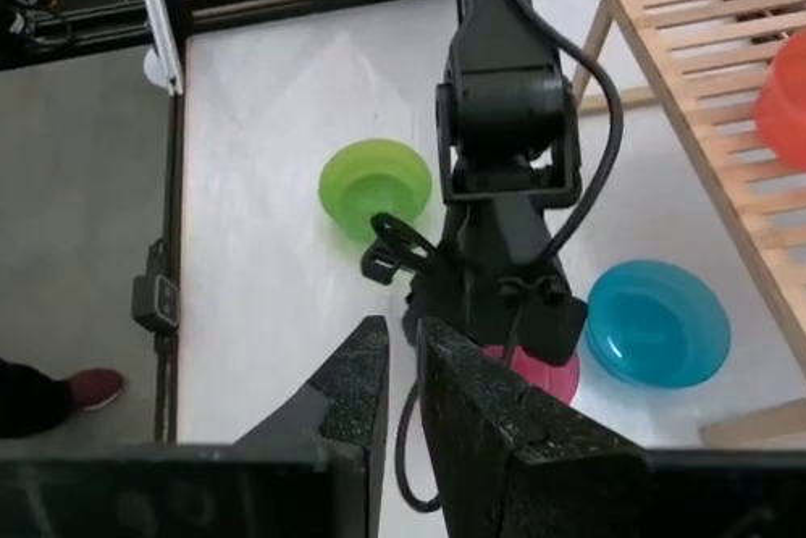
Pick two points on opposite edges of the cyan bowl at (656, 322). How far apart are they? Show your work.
Physical size ≈ 11.6 cm
Opposite edges: (658, 260), (658, 386)
Apparent size = 386 - 260 = 126 px
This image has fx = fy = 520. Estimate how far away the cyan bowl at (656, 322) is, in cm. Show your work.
Depth = focal length × physical size / apparent size = 520 × 11.6 / 126 = 47.9 cm
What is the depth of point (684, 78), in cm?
42.6
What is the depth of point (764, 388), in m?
0.48
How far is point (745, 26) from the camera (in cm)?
44.5
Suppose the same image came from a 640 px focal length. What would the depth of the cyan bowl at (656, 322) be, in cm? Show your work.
Depth = focal length × physical size / apparent size = 640 × 11.6 / 126 = 58.9 cm
